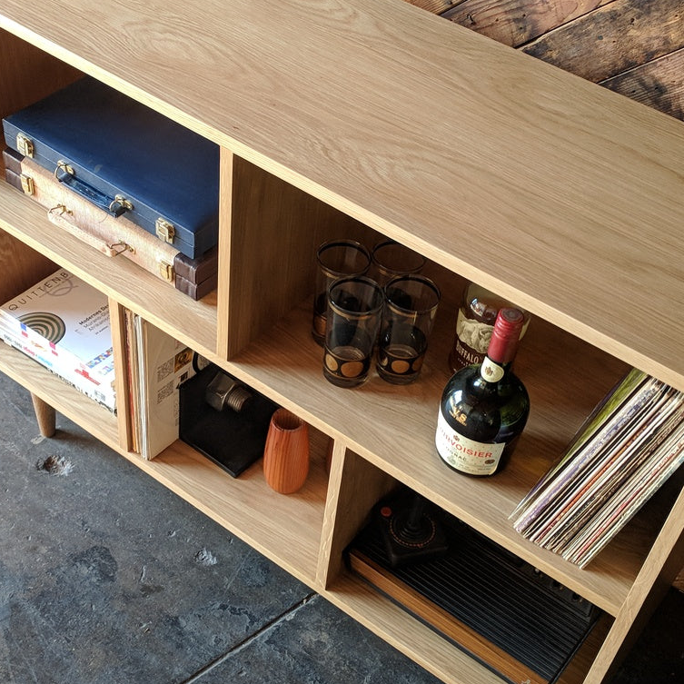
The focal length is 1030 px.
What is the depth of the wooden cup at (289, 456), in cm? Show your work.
Edges: (284, 408), (284, 494)
Physical span ≈ 14.1 cm
Span in pixels = 494 - 408 = 86 px
Distance = focal length * physical span / span in pixels = 1030 * 14.1 / 86 = 168.9 cm
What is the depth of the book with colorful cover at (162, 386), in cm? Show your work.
Edges: (142, 317), (145, 458)
Physical span ≈ 23.7 cm
Span in pixels = sqrt((145 - 142)^2 + (458 - 317)^2) = 141 px
Distance = focal length * physical span / span in pixels = 1030 * 23.7 / 141 = 173.1 cm
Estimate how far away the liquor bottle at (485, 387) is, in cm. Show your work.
Edges: (510, 306), (468, 474)
Physical span ≈ 21.9 cm
Span in pixels = sqrt((510 - 468)^2 + (474 - 306)^2) = 173 px
Distance = focal length * physical span / span in pixels = 1030 * 21.9 / 173 = 130.4 cm
